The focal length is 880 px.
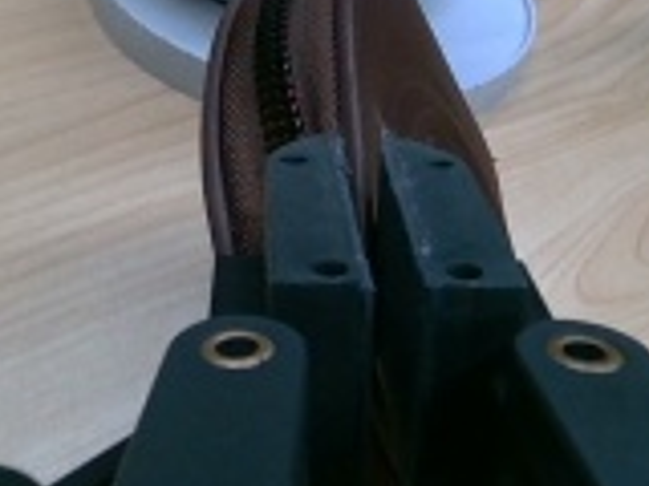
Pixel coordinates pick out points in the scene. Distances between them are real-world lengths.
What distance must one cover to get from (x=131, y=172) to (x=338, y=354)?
0.18 m

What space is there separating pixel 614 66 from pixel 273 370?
309mm

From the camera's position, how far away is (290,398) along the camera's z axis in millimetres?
67

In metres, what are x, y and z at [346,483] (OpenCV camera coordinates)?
(0.002, 0.023, 0.086)

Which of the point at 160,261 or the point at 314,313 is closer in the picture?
the point at 314,313

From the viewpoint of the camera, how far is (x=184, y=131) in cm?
26.5

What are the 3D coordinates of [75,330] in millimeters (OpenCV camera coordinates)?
(-59, 20, 207)

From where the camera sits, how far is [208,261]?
23.0 centimetres

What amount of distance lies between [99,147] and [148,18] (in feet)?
0.17

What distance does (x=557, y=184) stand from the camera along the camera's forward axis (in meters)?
0.28

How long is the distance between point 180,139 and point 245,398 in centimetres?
20.3

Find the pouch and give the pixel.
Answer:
[346, 58]

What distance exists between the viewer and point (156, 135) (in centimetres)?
26.1

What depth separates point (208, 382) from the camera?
0.07m

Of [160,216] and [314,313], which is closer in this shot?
[314,313]

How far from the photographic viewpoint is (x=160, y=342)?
0.688 feet

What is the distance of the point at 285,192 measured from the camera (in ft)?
0.31
